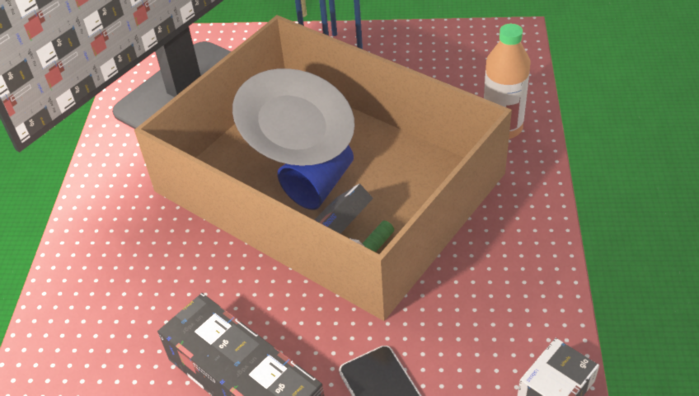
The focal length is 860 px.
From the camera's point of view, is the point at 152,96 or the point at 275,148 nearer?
the point at 275,148

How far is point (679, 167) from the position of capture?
2.302m

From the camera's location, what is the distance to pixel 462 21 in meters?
1.455

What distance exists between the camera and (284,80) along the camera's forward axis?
120.5 centimetres

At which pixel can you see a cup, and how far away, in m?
(317, 175), 1.138 m

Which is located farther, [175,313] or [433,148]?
[433,148]

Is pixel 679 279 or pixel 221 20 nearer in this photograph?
pixel 679 279

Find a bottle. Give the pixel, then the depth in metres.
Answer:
(509, 75), 1.170 metres

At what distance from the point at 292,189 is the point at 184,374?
304 mm

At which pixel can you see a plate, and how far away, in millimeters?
[293, 116], 1184 millimeters

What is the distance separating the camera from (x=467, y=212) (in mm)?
1147

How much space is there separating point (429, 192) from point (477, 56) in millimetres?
313

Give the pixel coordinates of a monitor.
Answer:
(91, 56)

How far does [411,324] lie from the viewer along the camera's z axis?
3.447 feet

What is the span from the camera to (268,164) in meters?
1.249

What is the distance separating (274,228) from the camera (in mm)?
1077

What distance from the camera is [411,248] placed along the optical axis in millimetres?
1032

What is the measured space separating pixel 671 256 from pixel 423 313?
1255 millimetres

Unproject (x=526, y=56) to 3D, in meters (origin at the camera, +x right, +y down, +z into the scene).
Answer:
(0.242, -0.193, 1.174)

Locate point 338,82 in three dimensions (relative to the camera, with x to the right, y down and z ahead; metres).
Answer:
(-0.017, -0.174, 1.302)

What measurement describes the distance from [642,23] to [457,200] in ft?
6.236
